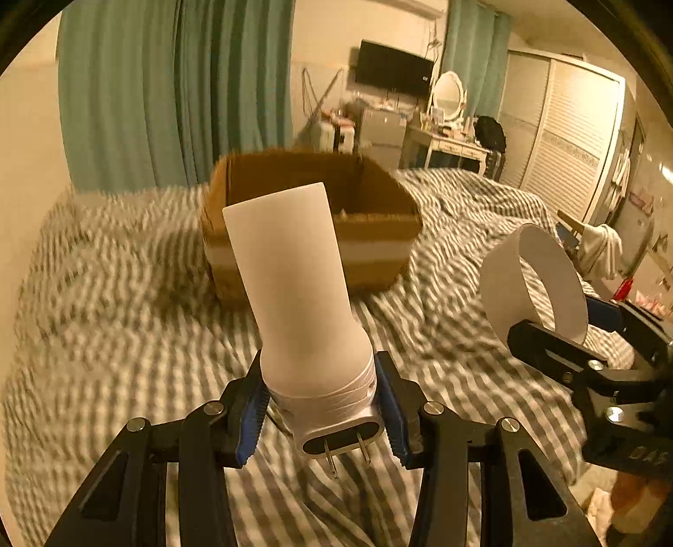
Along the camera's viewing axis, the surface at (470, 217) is 63 centimeters out.
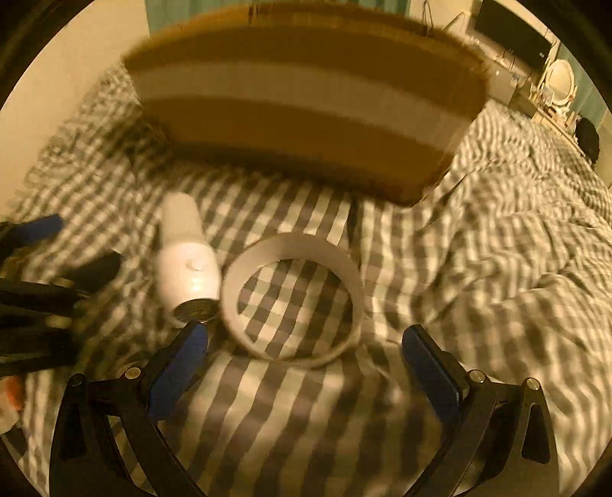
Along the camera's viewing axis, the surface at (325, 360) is 12 centimeters out.
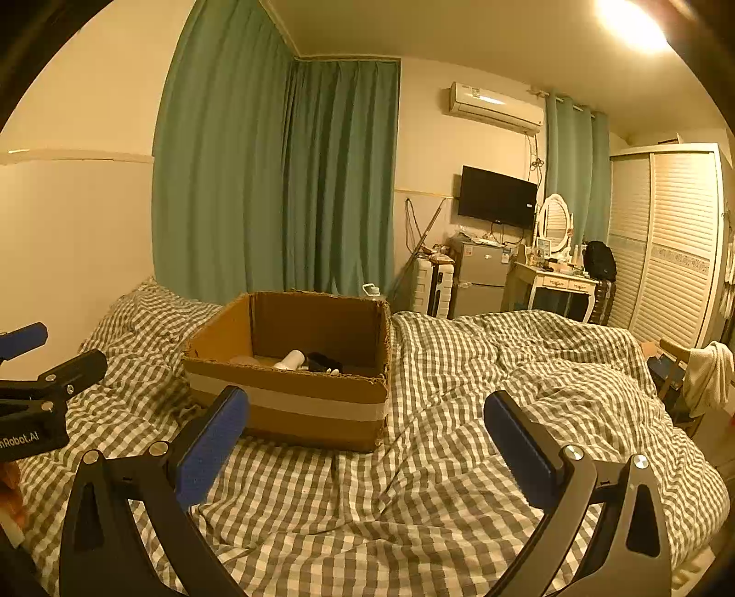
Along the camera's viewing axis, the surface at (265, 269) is 197 centimeters out.
